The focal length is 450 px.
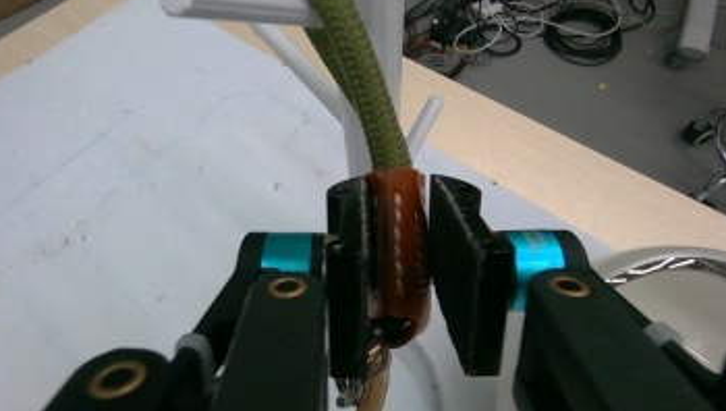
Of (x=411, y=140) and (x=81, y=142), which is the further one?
(x=81, y=142)

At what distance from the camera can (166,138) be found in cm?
33.9

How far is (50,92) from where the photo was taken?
0.370 metres

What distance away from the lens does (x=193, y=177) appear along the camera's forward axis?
319 millimetres

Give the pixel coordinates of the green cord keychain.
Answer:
[353,75]

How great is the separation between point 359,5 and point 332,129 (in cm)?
23.5

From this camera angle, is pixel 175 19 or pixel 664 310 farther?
pixel 175 19

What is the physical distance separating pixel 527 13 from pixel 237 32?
3.876ft

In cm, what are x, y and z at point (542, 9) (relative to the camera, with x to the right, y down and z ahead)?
(53.3, -58.4, 133.8)

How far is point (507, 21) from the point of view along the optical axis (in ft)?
4.333

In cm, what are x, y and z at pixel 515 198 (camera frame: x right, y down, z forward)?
(10.1, -0.5, 30.2)

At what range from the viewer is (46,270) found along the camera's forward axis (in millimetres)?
285

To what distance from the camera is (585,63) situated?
1246 millimetres

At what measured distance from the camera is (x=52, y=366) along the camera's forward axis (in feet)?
0.834

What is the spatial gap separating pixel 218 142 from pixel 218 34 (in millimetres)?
127

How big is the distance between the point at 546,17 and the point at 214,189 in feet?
4.342

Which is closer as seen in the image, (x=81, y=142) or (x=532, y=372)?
(x=532, y=372)

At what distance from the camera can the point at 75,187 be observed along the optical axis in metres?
0.318
